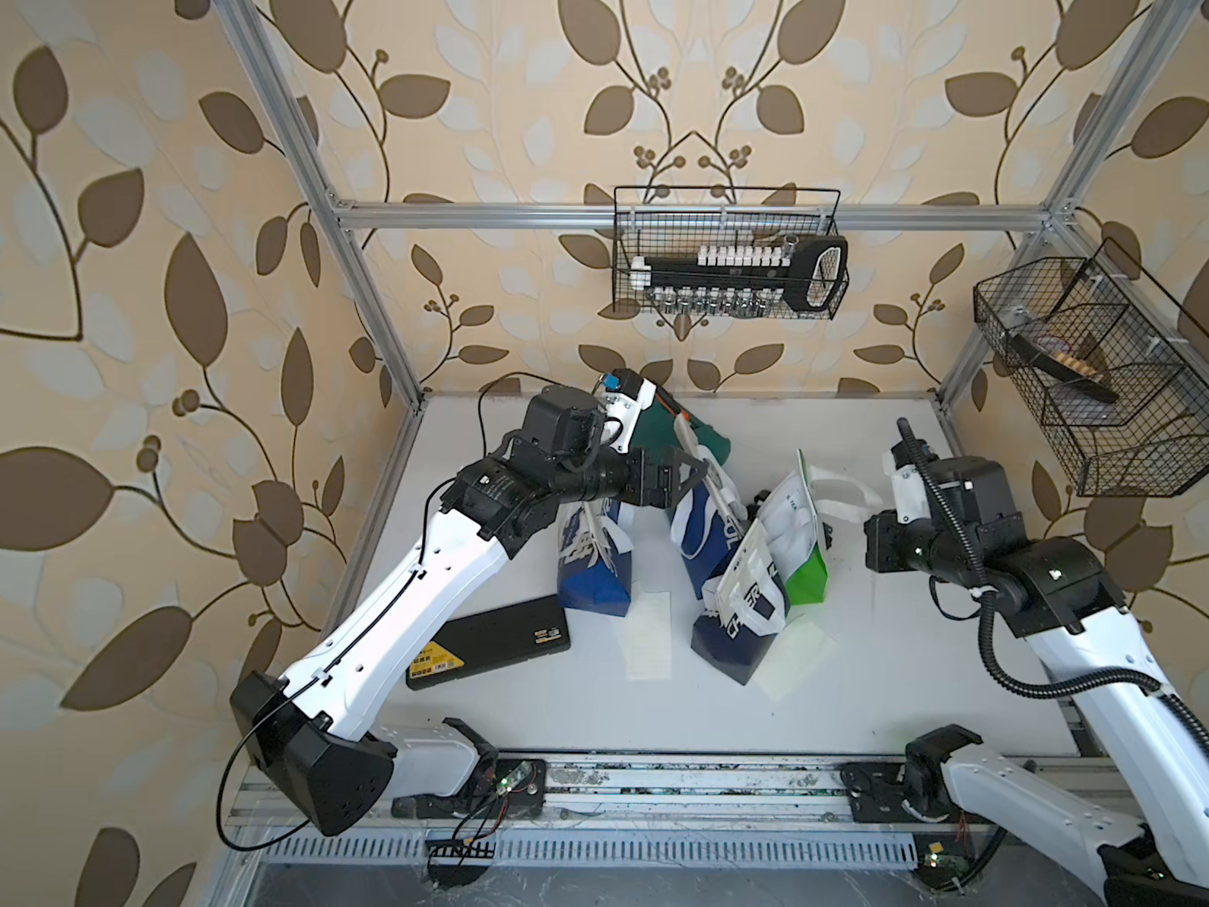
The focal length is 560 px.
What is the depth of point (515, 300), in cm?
107.9
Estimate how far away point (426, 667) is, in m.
0.842
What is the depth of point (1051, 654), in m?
0.450
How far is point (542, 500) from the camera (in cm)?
50.4
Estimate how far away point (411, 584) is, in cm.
44.5
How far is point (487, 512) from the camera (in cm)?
48.7
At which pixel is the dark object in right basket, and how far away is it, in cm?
(1061, 372), 75.6 cm
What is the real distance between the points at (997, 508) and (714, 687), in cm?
50.8
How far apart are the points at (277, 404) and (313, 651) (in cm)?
56.1
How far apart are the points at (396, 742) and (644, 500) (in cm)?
32.2
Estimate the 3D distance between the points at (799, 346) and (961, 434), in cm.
41.2
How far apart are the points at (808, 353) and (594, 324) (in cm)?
45.4
